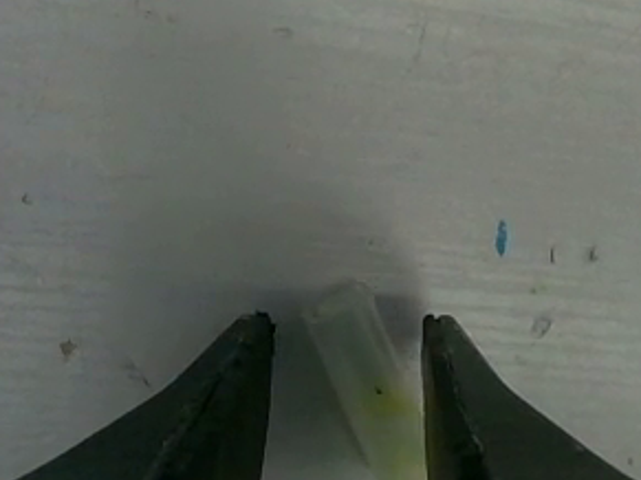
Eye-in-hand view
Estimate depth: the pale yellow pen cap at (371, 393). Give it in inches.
roughly 6.2 in
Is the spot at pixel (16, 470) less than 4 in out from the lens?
no
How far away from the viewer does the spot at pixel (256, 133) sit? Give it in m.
roughly 0.146 m
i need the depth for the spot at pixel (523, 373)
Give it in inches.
roughly 6.4 in
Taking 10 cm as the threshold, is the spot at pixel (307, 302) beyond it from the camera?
yes
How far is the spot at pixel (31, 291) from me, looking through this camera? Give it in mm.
roughly 148 mm
